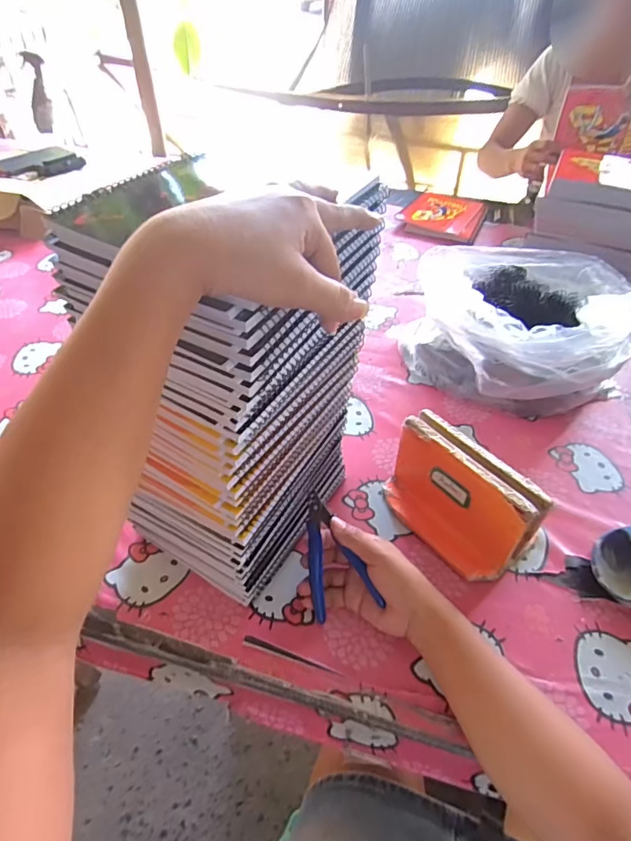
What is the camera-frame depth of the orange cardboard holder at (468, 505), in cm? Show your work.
Edges: (401, 429), (540, 526)
Actual size parallel to the image plane ≈ 17.9 cm
Apparent size = √((540 - 401)² + (526 - 429)²) = 169 px
Focal length ≈ 480 px
Distance = focal length × actual size / apparent size = 480 × 17.9 / 169 = 50.8 cm
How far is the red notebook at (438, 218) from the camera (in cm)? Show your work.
Edges: (401, 211), (481, 228)
Actual size parallel to the image plane ≈ 19.2 cm
Apparent size = √((481 - 401)² + (228 - 211)²) = 82 px
Distance = focal length × actual size / apparent size = 480 × 19.2 / 82 = 112.4 cm
